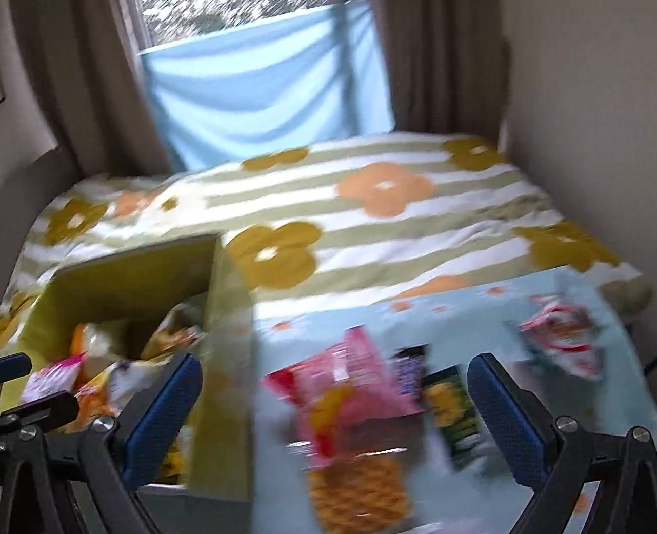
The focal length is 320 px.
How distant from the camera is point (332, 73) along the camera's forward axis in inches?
48.38

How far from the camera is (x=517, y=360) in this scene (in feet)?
0.969

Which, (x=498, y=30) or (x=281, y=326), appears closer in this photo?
(x=281, y=326)

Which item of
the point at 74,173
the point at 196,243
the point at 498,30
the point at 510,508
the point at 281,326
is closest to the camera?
the point at 510,508

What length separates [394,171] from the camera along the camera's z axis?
957mm

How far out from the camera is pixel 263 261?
2.475 feet

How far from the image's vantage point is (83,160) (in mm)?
1141

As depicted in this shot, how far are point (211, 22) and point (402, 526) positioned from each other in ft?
5.575

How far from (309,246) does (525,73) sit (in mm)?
1083

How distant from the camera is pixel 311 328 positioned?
0.383m

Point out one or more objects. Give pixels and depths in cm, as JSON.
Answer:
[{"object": "blue cloth", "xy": [261, 96], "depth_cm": 126.6}, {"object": "dark green pack", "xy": [453, 414], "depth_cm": 25.8}, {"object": "striped flower quilt", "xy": [384, 224], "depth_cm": 79.1}, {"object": "red-and-white bag", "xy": [563, 337], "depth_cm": 23.1}, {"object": "pink bag", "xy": [348, 378], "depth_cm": 24.7}, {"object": "box", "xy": [225, 327], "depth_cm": 26.7}]

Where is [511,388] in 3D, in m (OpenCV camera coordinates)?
(0.058, 0.038, 0.082)

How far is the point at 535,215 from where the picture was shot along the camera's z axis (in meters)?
0.708

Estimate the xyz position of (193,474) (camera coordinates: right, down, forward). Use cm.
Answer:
(-8.8, 13.5, 15.9)

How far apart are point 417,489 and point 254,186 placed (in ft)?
3.176

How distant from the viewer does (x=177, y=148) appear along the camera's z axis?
137.8cm

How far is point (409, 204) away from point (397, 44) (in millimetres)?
747

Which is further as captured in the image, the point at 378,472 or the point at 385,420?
the point at 385,420
